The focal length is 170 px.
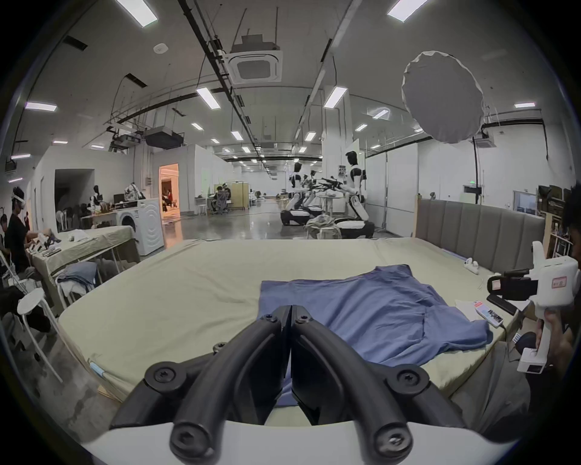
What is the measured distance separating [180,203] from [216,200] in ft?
5.73

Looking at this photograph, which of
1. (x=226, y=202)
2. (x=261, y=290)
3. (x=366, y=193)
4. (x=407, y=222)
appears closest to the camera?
(x=261, y=290)

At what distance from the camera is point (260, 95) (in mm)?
5729

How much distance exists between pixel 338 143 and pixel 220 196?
5222mm

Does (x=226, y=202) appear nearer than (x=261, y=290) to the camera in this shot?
No

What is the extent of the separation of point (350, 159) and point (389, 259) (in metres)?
2.38

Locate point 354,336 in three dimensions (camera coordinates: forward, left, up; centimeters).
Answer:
(34.0, -15.0, -24.3)

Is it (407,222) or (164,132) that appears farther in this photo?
(164,132)

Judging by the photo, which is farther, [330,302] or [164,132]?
[164,132]

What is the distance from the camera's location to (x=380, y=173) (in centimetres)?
351.0

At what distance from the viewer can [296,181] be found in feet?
13.12

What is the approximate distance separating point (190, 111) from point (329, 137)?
6732mm

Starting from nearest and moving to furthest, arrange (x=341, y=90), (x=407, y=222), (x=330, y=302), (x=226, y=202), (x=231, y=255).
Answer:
1. (x=330, y=302)
2. (x=231, y=255)
3. (x=407, y=222)
4. (x=341, y=90)
5. (x=226, y=202)

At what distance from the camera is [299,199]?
4.30m

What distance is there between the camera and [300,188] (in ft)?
13.32

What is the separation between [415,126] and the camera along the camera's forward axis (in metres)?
6.35

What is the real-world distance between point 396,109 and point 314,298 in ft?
30.95

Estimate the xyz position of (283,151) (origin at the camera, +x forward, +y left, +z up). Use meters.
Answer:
(8.494, 0.358, 4.354)

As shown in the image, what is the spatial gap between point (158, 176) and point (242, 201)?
14.075 feet

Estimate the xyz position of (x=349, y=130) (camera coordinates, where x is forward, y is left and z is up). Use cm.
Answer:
(569.9, -229.0, 402.4)

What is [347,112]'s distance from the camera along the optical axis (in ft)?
18.01

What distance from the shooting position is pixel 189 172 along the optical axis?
627.1 cm

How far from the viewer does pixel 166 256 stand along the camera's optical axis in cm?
84.5
